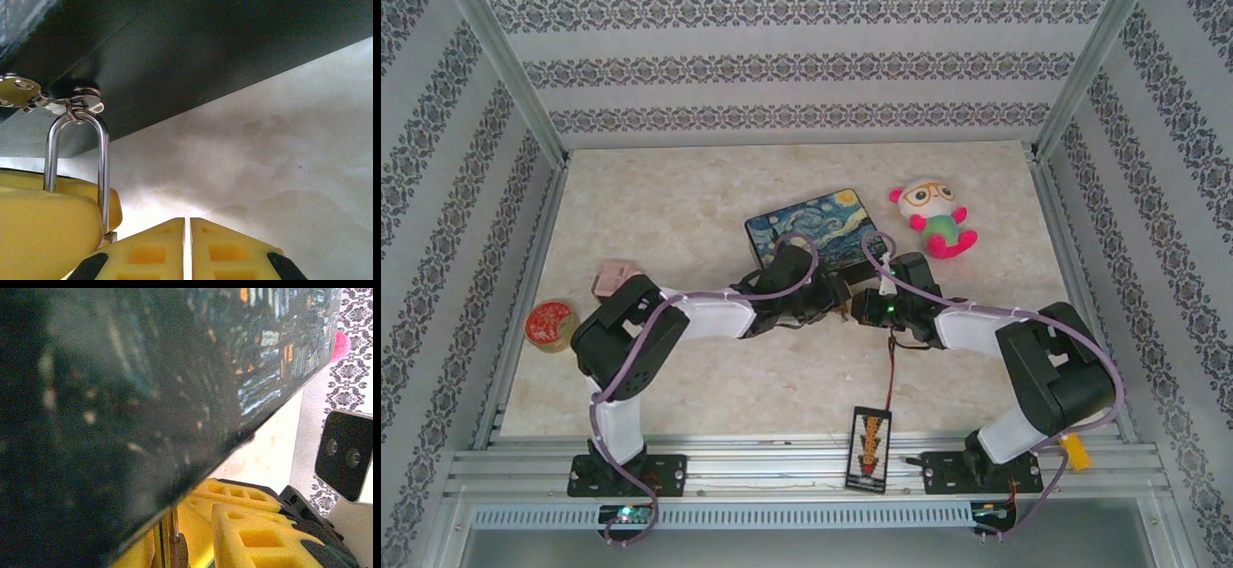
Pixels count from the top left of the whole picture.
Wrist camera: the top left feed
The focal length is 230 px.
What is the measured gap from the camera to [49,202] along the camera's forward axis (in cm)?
6.1

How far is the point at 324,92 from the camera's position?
92mm

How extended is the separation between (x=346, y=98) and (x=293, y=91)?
0.020m

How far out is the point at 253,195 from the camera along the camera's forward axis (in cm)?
10.5

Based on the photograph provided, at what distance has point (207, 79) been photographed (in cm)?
9.5

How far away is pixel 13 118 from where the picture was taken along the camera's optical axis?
100 millimetres

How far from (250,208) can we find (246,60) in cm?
6.4

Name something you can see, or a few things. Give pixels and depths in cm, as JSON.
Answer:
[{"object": "padlock", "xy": [103, 170], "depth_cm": 8.5}]

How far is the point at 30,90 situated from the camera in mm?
73

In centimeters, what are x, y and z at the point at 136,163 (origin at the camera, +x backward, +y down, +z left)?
(-15.0, 1.3, 3.3)

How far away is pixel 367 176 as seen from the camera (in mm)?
82

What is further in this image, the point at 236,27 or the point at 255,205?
the point at 255,205

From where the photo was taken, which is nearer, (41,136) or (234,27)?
(234,27)

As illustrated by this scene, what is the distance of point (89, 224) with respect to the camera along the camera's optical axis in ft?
0.219

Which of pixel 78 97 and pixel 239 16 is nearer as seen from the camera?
pixel 239 16

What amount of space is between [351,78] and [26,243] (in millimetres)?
118

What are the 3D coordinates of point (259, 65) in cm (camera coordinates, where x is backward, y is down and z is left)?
(-9.1, -3.1, -2.9)

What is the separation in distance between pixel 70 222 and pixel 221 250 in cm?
4.6
